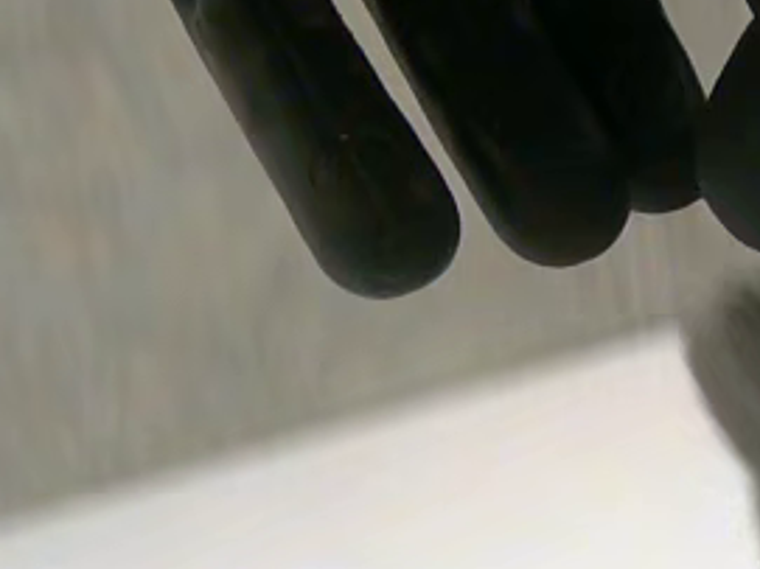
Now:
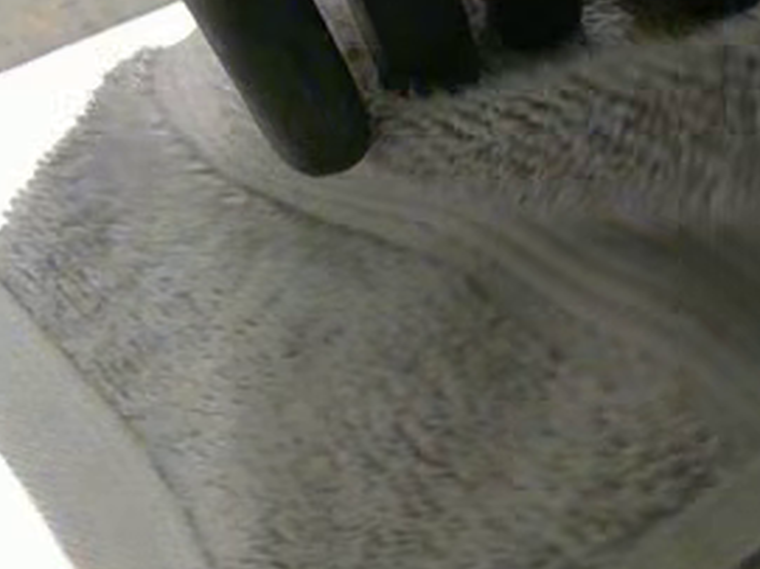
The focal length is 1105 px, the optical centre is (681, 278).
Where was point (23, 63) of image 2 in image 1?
[36, 514]
